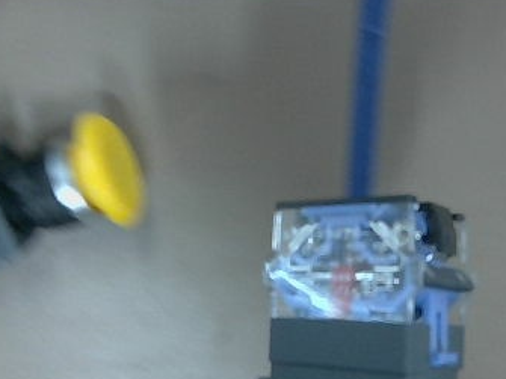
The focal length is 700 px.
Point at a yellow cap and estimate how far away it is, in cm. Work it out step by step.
Pixel: (103, 159)
Edges: (85, 114), (127, 226)
Size in pixels = sqrt((127 - 85)**2 + (226 - 114)**2) = 120 px
Actual size ~ 4.4 cm
Distance = focal length * actual size / size in pixels = 700 * 4.4 / 120 = 25.7 cm
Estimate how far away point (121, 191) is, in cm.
25.1
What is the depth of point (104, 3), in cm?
24.6
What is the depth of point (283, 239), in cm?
15.8
